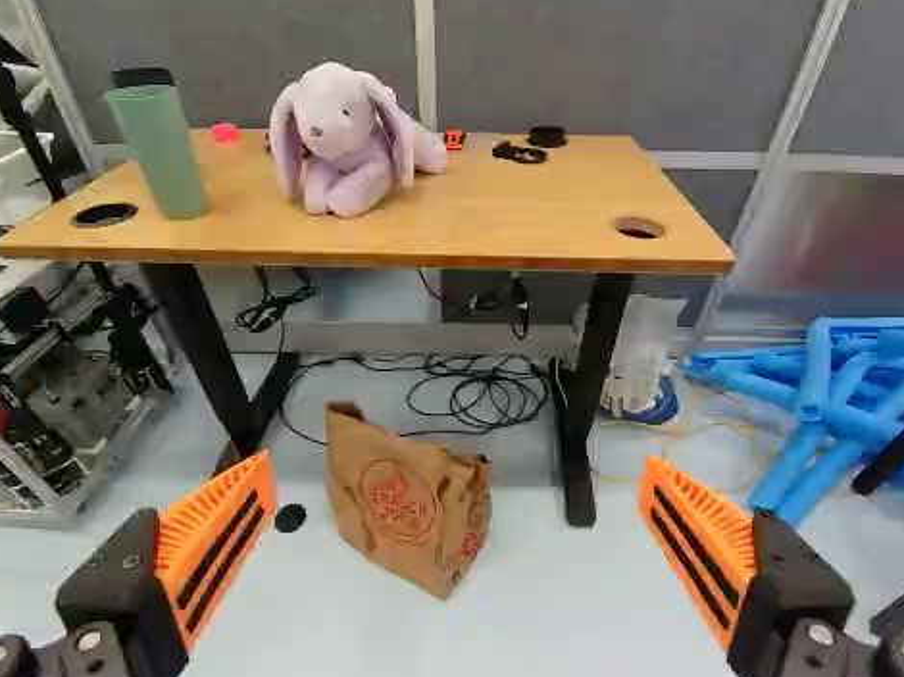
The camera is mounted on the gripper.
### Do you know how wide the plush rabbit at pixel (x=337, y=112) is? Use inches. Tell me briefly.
Just about 7.9 in.

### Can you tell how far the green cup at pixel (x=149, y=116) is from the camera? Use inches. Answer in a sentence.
That's 23.1 in.

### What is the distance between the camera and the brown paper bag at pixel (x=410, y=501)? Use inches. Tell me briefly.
Depth: 36.0 in.

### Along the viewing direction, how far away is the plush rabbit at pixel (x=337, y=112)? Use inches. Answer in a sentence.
The camera is 24.4 in from the plush rabbit at pixel (x=337, y=112).

